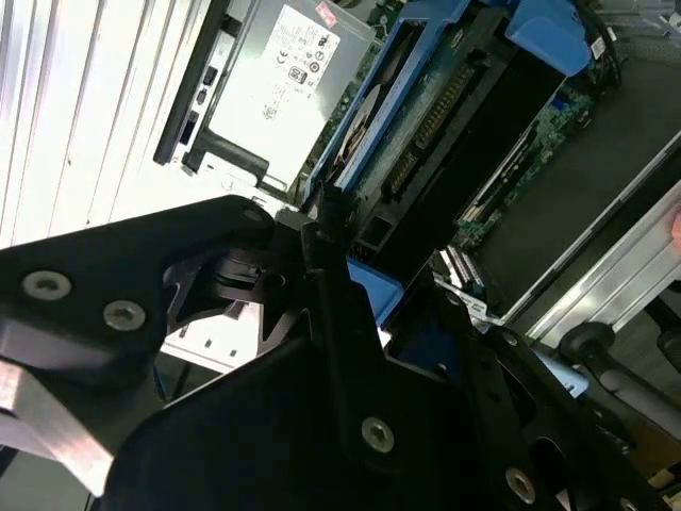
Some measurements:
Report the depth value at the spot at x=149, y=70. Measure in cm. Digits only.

44.1

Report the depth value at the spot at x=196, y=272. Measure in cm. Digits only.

9.6

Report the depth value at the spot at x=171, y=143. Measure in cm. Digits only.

30.7

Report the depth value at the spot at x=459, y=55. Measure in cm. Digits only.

11.1

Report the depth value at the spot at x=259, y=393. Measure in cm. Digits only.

7.0

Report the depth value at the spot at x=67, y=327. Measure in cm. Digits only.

6.2

